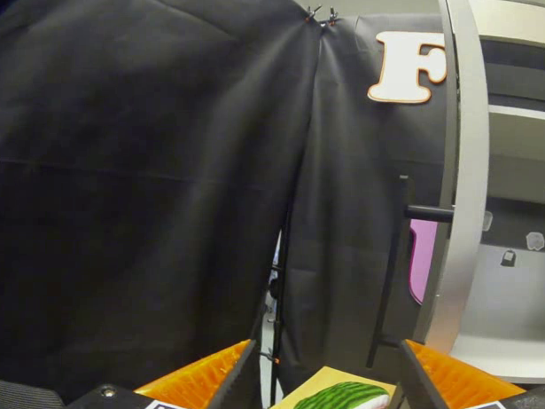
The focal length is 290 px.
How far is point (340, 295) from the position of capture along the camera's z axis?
67.7 cm

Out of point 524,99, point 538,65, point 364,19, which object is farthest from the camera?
point 364,19

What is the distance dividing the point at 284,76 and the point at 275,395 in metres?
1.03

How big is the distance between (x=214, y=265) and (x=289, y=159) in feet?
1.08

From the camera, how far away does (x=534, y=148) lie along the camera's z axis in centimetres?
35.9

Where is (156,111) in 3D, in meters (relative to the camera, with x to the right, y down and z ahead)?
(-0.193, -0.169, 0.410)

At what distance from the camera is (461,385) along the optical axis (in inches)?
2.66

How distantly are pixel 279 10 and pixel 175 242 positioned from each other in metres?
0.74

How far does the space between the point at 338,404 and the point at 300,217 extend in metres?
0.49

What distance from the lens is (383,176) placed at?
66.3 cm

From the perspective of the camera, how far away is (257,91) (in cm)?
57.9

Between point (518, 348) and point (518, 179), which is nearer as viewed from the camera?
point (518, 348)

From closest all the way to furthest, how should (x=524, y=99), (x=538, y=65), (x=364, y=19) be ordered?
1. (x=538, y=65)
2. (x=524, y=99)
3. (x=364, y=19)

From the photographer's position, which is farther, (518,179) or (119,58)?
(518,179)

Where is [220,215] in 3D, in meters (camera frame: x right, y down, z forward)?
(-0.098, 0.021, 0.522)

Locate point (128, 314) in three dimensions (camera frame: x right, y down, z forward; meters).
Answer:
(-0.234, 0.183, 0.370)

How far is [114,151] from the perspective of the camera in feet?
1.20

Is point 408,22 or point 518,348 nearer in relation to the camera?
point 518,348

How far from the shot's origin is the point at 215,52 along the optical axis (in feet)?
1.59

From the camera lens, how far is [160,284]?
1.374 ft

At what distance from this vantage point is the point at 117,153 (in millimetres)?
369

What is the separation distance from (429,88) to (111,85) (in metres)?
0.71

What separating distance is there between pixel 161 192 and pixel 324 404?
20.83 inches
